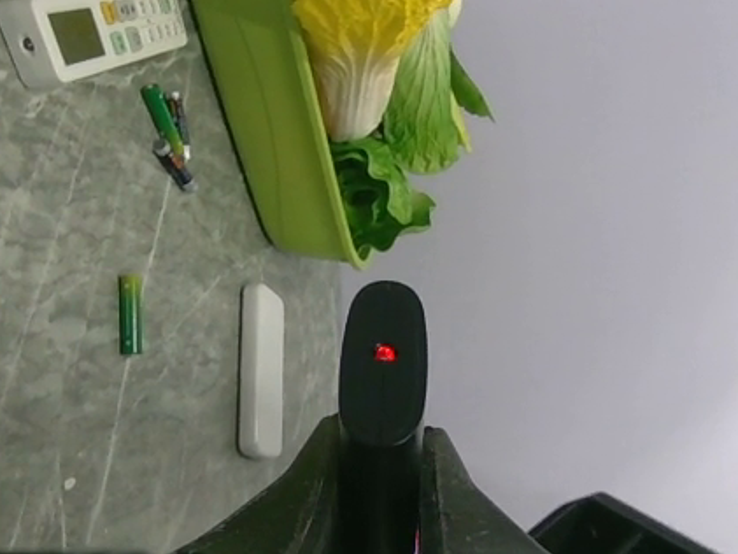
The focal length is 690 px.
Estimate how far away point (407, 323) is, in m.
0.119
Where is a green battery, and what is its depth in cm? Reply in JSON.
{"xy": [128, 281], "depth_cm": 36.9}
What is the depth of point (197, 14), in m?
0.476
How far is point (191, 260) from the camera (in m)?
0.456
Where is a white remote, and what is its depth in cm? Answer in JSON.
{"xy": [85, 34], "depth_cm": 32.1}
